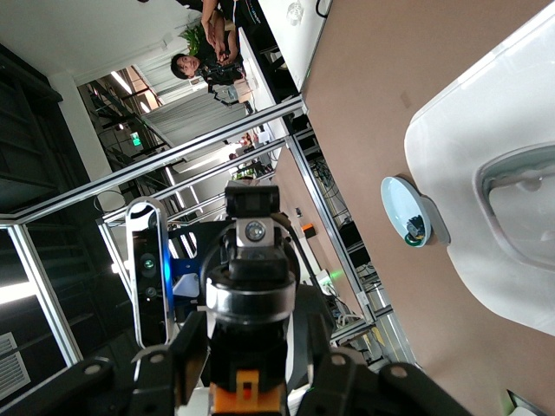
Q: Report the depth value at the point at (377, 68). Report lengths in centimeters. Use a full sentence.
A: The estimated depth of the point at (377, 68) from the camera is 68.4 cm.
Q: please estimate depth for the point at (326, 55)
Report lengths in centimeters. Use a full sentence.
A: Relative to the camera, the point at (326, 55) sits at a depth of 90.3 cm.
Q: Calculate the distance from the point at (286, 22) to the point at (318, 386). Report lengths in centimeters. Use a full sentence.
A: Between the point at (286, 22) and the point at (318, 386), the distance is 121.0 cm.
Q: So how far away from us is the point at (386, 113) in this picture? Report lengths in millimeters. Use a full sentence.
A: Along the camera's viewing axis, the point at (386, 113) is 725 mm out.
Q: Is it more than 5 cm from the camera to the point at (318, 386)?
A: yes
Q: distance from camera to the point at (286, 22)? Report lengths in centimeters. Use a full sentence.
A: Seen from the camera, the point at (286, 22) lies at a depth of 110.5 cm.
